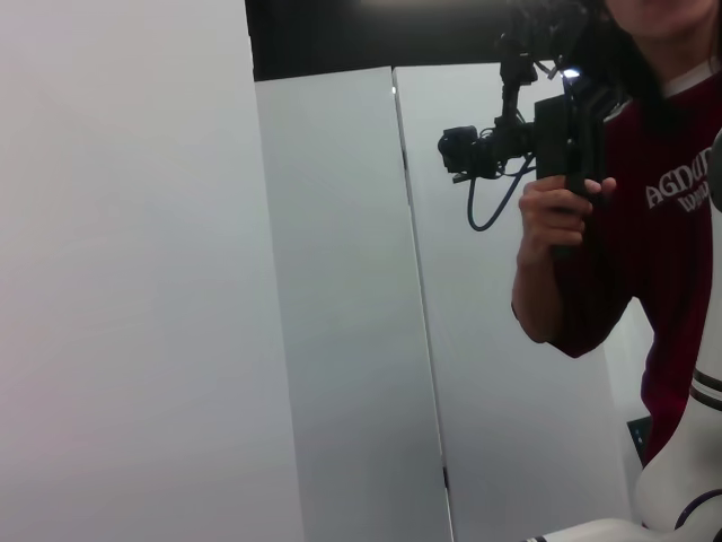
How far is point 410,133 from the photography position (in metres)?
1.505

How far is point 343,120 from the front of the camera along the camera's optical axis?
1492 mm

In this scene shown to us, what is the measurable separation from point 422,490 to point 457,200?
2.014 ft

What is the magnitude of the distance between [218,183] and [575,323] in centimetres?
51.7

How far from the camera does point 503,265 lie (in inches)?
58.74

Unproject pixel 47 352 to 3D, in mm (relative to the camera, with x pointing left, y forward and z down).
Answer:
(340, 772, 88)

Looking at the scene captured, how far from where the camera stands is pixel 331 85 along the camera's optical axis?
4.941 feet

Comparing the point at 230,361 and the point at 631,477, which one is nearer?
the point at 230,361

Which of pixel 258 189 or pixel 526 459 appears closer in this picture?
pixel 258 189

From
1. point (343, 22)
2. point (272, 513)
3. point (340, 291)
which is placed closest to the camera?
point (272, 513)

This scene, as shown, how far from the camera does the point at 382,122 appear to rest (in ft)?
4.920

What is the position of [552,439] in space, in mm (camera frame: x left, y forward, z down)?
(-420, 1463, 351)

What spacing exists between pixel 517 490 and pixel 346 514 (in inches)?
14.14

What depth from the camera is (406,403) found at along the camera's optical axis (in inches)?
55.77

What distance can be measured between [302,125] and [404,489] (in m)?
0.789

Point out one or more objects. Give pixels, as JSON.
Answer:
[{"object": "person", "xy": [643, 226]}]

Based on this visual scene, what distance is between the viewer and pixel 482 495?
141.9 centimetres

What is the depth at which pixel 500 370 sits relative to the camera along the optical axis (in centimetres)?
146.1
